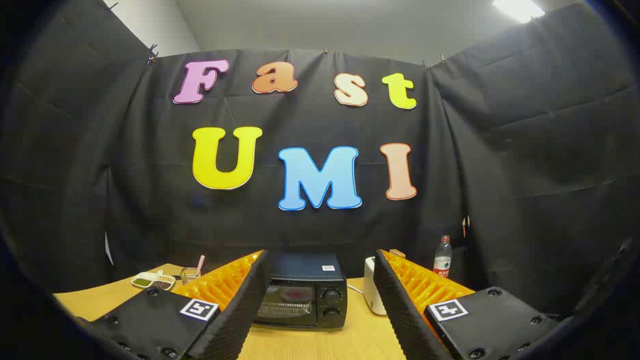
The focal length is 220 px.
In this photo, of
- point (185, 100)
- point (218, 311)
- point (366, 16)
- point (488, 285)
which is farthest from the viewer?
point (366, 16)

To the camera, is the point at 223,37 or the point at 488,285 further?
the point at 223,37

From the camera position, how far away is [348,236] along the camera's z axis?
907mm

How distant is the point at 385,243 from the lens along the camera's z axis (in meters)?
0.922

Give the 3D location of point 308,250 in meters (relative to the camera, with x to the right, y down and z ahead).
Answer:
(-0.049, 0.342, 0.878)

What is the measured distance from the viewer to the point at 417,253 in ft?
3.007

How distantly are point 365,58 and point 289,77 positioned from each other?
49.3 centimetres

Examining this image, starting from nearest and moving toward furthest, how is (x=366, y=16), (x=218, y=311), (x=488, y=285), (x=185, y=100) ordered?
(x=218, y=311), (x=488, y=285), (x=185, y=100), (x=366, y=16)

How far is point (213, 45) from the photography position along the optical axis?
1.897m

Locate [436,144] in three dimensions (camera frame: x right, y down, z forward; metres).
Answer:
(0.588, -0.195, 0.980)

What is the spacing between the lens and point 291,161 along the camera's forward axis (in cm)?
92.7

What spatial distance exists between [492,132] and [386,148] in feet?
1.719

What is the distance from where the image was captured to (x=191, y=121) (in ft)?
2.891

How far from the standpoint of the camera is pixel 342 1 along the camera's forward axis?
1.387m

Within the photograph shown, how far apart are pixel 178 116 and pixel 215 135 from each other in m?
0.260

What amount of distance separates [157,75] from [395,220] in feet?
5.215

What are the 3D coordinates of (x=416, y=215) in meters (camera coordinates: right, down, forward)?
(0.452, 0.200, 0.958)

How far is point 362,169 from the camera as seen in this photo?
96.0cm

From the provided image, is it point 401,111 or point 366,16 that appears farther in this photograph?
point 366,16

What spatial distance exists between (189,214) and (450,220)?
3.858 ft

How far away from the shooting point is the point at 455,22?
4.343ft

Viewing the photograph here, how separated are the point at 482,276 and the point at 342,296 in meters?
0.707
